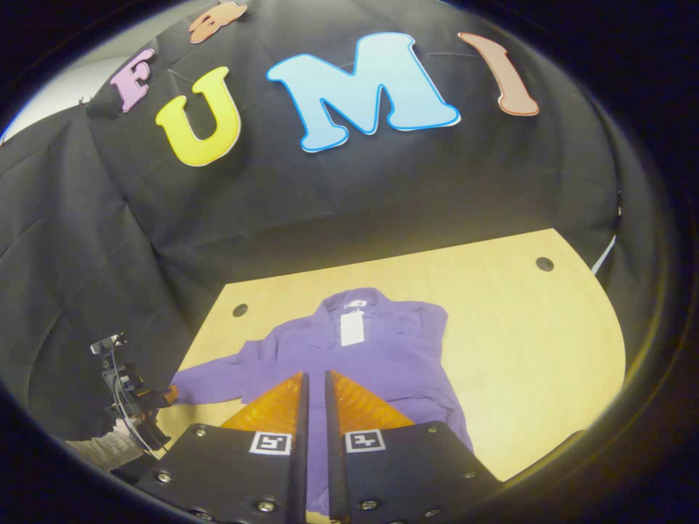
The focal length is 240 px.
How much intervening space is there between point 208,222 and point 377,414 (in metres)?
0.738

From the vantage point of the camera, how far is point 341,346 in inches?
16.72

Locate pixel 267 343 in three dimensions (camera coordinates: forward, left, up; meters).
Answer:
(0.470, 0.180, -0.207)

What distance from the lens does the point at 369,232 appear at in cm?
60.3

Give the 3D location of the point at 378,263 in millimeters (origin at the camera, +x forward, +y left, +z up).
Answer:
(654, -82, -4)

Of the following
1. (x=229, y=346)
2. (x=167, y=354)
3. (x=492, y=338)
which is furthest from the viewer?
(x=167, y=354)

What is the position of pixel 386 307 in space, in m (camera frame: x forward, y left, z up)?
(0.481, -0.079, -0.107)

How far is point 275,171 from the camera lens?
51.3 cm

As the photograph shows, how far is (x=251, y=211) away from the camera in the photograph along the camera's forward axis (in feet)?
1.944

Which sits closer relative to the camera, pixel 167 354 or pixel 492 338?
pixel 492 338

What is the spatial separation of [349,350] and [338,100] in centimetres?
57.8

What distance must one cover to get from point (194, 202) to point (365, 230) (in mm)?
530

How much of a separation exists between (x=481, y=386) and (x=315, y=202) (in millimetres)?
569

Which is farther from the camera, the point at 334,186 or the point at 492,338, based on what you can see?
the point at 334,186

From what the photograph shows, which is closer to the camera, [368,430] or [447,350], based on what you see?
[368,430]

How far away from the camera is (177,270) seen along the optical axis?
0.785m

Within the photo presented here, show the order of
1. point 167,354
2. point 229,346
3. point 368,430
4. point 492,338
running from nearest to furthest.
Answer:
point 368,430
point 492,338
point 229,346
point 167,354

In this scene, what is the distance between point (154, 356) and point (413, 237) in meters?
1.135

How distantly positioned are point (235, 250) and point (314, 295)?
0.320 metres

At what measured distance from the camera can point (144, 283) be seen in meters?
0.718

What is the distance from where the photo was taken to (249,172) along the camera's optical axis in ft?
1.711

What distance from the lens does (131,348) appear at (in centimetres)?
57.8

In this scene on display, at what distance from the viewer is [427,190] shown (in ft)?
1.687
